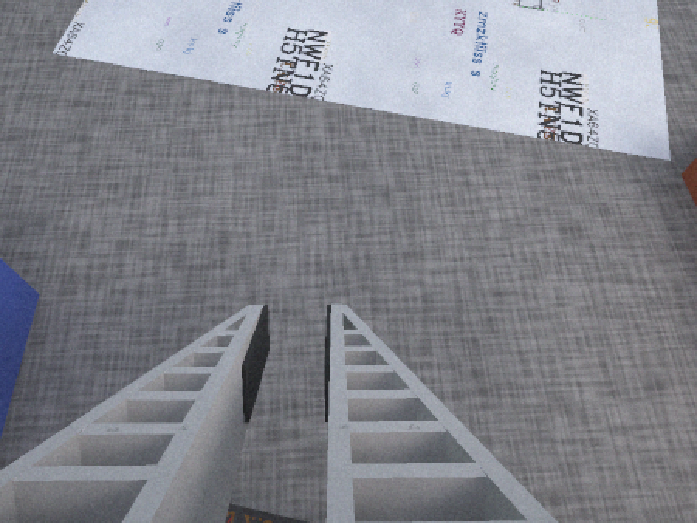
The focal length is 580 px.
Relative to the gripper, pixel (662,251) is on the right.
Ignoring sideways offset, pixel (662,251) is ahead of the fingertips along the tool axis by 9 cm.
